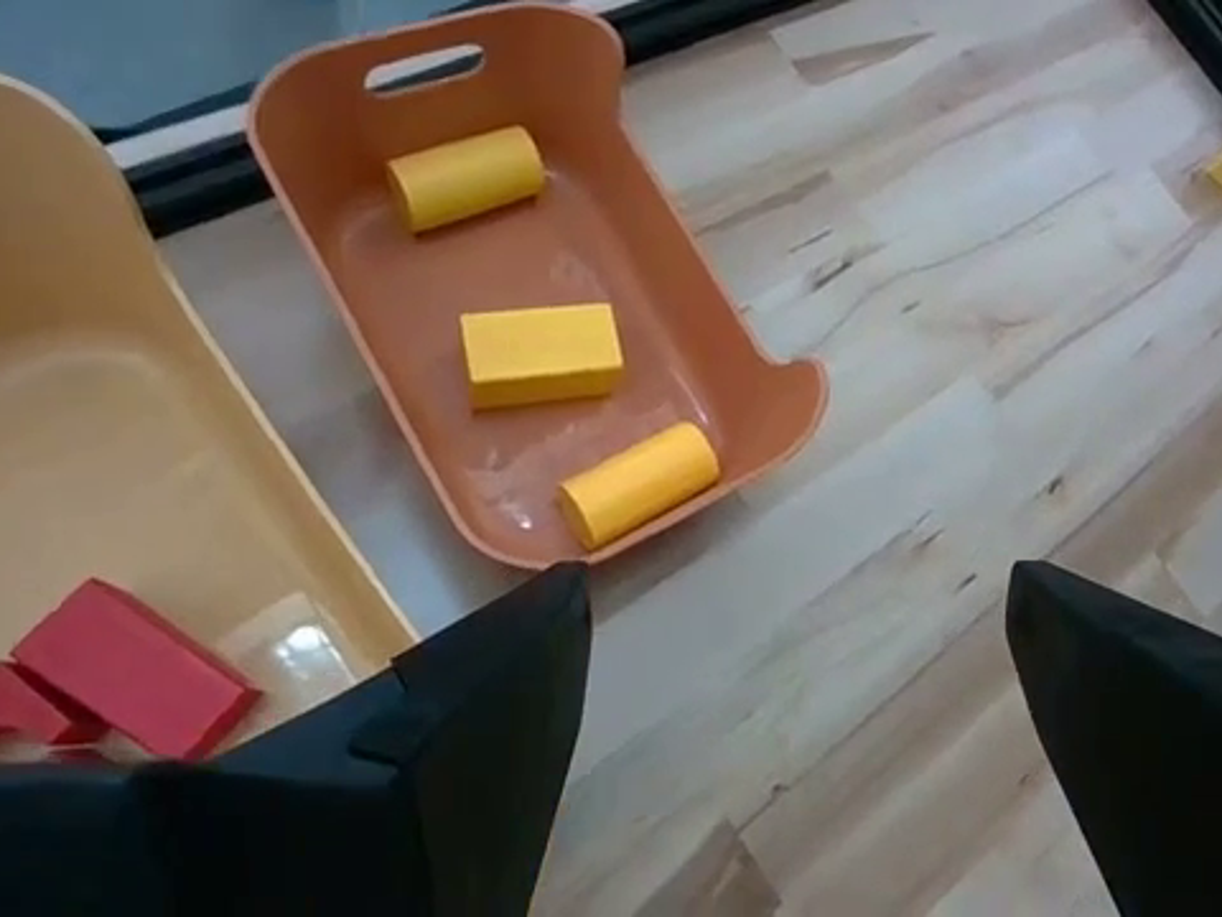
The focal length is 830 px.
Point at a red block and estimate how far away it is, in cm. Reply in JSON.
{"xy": [115, 658], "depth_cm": 25.2}
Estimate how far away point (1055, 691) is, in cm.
9.1
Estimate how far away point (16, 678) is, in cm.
24.2
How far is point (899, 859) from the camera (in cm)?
34.0
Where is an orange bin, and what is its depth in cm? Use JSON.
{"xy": [591, 243], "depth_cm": 37.6}
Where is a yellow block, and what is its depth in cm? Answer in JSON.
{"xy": [658, 472], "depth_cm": 32.5}
